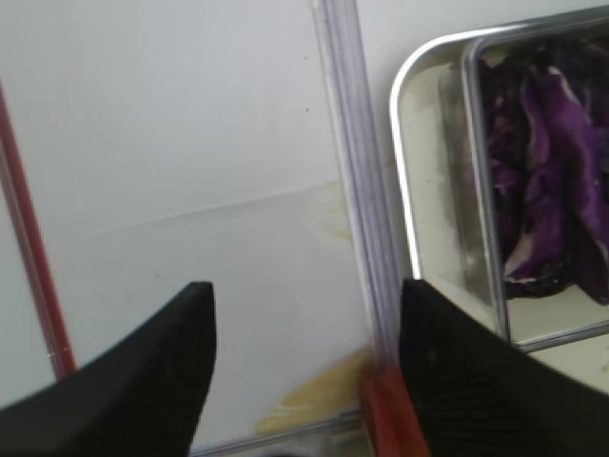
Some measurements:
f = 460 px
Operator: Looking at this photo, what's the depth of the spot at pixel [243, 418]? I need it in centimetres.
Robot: It's about 25.4 cm away.
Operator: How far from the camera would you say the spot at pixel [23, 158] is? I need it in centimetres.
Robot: 22.5 cm from the camera.
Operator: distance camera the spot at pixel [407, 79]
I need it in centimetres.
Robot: Maybe 22.0 cm.
